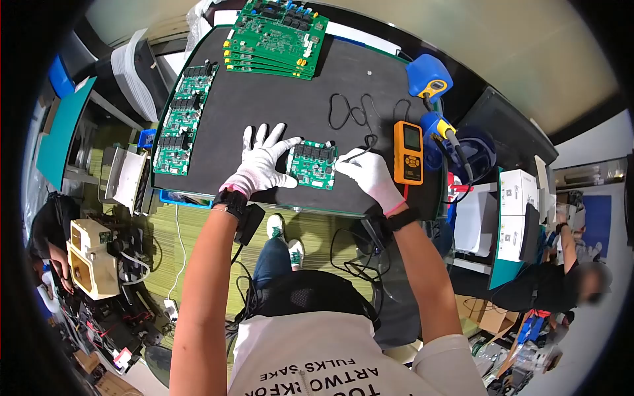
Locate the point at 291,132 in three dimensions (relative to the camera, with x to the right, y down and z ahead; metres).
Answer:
(-0.081, -0.138, 0.390)

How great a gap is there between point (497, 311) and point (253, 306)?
148.4cm

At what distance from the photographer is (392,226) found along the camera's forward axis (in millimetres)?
345

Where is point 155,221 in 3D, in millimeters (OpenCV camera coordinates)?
(-1204, 138, 987)

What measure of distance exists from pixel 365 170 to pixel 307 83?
245mm

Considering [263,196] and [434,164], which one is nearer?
[263,196]

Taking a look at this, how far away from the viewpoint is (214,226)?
0.714ft

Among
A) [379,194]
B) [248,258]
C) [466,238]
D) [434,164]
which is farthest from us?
[248,258]

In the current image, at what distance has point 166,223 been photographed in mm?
1007

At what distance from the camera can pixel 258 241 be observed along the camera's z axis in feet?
4.120

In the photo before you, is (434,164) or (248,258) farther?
(248,258)

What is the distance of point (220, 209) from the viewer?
241 mm

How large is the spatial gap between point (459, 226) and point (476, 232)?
12.6 cm

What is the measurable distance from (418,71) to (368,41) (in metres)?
0.359

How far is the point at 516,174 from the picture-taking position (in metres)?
0.615

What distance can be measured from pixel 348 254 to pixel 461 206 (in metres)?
0.787

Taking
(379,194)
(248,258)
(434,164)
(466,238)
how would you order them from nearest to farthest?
(379,194), (434,164), (466,238), (248,258)

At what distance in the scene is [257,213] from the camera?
31.6 centimetres

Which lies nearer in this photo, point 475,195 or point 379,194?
point 379,194

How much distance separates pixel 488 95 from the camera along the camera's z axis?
620 millimetres

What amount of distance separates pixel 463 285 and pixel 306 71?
1.505 metres

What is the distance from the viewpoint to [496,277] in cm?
67.7

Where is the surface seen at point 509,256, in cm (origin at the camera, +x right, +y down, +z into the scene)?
(78.1, 24.5, 60.5)
